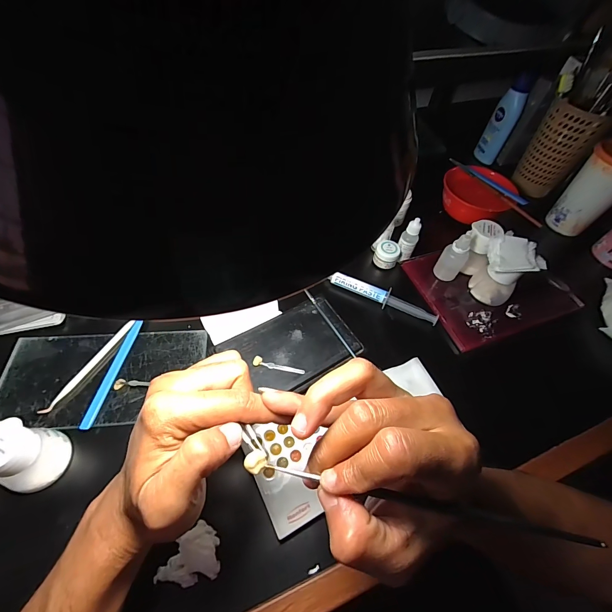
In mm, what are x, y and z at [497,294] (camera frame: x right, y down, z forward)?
(252, -16, 426)

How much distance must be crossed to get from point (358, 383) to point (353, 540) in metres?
0.07

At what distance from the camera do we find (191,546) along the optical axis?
247mm

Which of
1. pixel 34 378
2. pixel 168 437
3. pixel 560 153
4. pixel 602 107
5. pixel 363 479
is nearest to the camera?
pixel 363 479

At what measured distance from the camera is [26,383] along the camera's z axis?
330 mm

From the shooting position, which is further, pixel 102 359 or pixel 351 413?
pixel 102 359

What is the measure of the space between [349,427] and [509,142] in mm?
659

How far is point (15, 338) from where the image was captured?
36.0cm

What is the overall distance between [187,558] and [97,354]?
21.9 centimetres

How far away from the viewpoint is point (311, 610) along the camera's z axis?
25.0cm

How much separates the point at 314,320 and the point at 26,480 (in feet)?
0.98

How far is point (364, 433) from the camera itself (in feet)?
0.53

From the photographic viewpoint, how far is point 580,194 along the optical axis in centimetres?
47.7

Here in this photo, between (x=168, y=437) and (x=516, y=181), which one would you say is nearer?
(x=168, y=437)

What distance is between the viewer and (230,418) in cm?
19.1

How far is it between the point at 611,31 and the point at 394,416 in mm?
720

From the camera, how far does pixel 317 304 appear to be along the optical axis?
1.309ft

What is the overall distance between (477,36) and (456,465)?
23.61 inches

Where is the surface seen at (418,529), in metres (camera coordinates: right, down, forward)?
(0.058, 0.115, 0.166)

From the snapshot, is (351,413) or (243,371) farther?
(243,371)

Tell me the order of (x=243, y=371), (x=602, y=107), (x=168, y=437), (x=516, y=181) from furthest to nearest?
(x=516, y=181), (x=602, y=107), (x=243, y=371), (x=168, y=437)

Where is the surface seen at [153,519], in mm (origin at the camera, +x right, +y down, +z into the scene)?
(-76, 106, 162)

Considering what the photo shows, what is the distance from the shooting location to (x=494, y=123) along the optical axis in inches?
22.94
